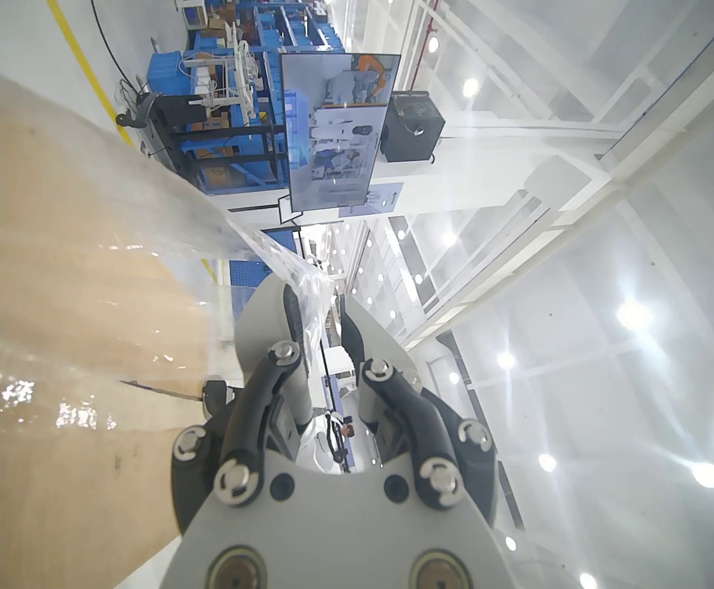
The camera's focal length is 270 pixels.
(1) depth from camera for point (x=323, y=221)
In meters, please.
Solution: Approximately 3.528 m.
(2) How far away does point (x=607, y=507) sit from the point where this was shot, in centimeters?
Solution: About 315.6 cm from the camera.
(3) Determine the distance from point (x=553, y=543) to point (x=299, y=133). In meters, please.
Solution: roughly 6.576 m
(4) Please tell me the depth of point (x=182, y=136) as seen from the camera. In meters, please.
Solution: It's 2.013 m away.
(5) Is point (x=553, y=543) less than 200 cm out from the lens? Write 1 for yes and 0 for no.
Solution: 0
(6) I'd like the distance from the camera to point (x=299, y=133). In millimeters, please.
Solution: Estimated at 2030 mm.
